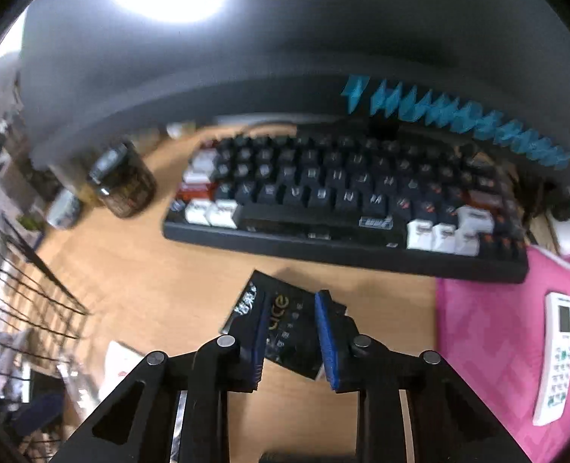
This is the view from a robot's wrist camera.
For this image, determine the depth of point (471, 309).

0.119 metres

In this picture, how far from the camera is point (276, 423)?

0.105 metres

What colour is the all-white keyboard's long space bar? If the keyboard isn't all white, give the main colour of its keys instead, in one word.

Black

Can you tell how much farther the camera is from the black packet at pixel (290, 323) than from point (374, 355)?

0.051 metres

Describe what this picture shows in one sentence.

A black gripper reaches over a wooden desk towards a small black packet, with a keyboard behind it and a pink item to the right.

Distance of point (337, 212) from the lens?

0.142 metres

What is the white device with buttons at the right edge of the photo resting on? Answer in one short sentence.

It is resting on a bright pink item.

